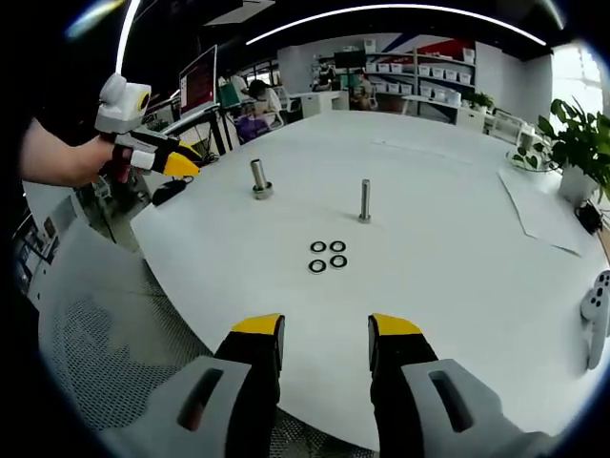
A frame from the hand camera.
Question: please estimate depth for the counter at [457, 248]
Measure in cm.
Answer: 20.9

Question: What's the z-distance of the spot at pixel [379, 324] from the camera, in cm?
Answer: 9.3

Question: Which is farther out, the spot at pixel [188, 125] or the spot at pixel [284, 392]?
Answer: spot at pixel [188, 125]

